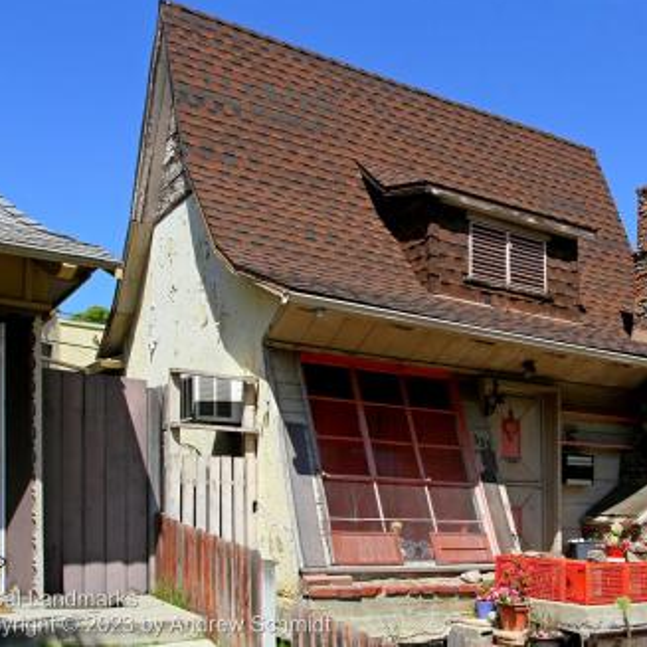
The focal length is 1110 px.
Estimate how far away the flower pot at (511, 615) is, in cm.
1052.3
